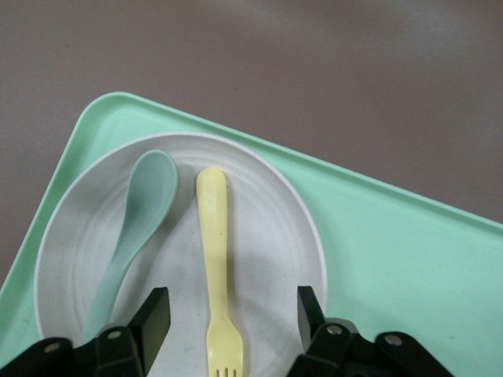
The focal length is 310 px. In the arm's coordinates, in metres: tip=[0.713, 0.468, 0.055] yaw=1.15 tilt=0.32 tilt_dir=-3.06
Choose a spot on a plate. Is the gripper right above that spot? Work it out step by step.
Plate: at (277, 257)
Spot straight below the gripper: (247, 288)
Gap right in the picture ≈ 0.020 m
Gap up in the picture ≈ 0.021 m
Picture right, in the arm's axes = (cos(yaw), sin(yaw)) = (cos(1.15), sin(1.15)) = (0.408, 0.913)
Picture up, in the arm's axes = (-sin(yaw), cos(yaw)) = (-0.913, 0.408)
Move = gap right × picture right + gap up × picture up = 0.020 × (0.408, 0.913) + 0.021 × (-0.913, 0.408) = (-0.011, 0.027) m
New position = tip + move = (0.713, 0.468) + (-0.011, 0.027) = (0.702, 0.495) m
Length of the move = √((-0.011)² + 0.027²) = 0.029 m
Lined up (within 0.02 m)? 0.029 ≥ 0.02, so no
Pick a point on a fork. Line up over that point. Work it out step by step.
Fork: at (224, 341)
Spot straight below the gripper: (247, 288)
Gap right in the picture ≈ -0.015 m
Gap up in the picture ≈ -0.032 m
Picture right, in the arm's axes = (cos(yaw), sin(yaw)) = (cos(1.15), sin(1.15)) = (0.408, 0.913)
Picture up, in the arm's axes = (-sin(yaw), cos(yaw)) = (-0.913, 0.408)
Move = gap right × picture right + gap up × picture up = -0.015 × (0.408, 0.913) + (-0.032) × (-0.913, 0.408) = (0.023, -0.027) m
New position = tip + move = (0.713, 0.468) + (0.023, -0.027) = (0.736, 0.441) m
Length of the move = √(0.023² + (-0.027)²) = 0.035 m
Lined up already (within 0.02 m)? 0.035 ≥ 0.02, so no
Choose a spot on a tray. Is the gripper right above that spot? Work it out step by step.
Tray: at (414, 262)
Spot straight below the gripper: (247, 288)
Gap right in the picture ≈ 0.110 m
Gap up in the picture ≈ 0.016 m
Picture right, in the arm's axes = (cos(yaw), sin(yaw)) = (cos(1.15), sin(1.15)) = (0.408, 0.913)
Picture up, in the arm's axes = (-sin(yaw), cos(yaw)) = (-0.913, 0.408)
Move = gap right × picture right + gap up × picture up = 0.110 × (0.408, 0.913) + 0.016 × (-0.913, 0.408) = (0.030, 0.107) m
New position = tip + move = (0.713, 0.468) + (0.030, 0.107) = (0.743, 0.575) m
Length of the move = √(0.030² + 0.107²) = 0.111 m
Lined up (within 0.02 m)? 0.111 ≥ 0.02, so no
